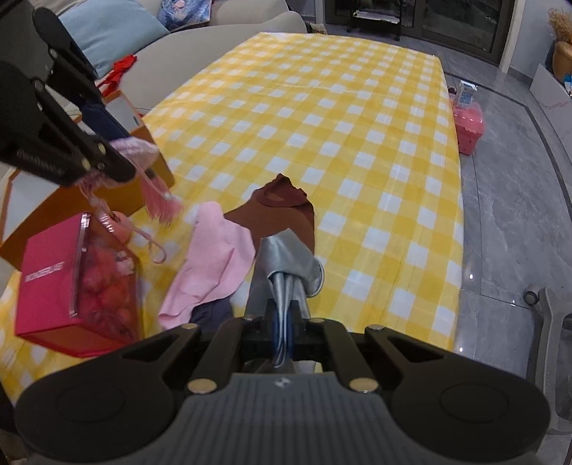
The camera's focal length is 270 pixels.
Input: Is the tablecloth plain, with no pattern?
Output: No, it's checked.
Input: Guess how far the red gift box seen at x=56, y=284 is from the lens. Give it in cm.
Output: 18.5 centimeters.
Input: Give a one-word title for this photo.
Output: Fabrics
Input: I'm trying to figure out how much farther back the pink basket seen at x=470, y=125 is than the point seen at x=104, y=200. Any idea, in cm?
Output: 51.9 centimeters.
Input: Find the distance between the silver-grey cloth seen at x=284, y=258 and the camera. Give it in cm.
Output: 14.1 centimeters.
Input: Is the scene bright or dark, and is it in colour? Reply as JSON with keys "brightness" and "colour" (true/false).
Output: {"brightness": "bright", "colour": true}
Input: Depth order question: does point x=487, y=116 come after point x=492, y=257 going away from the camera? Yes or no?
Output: Yes.
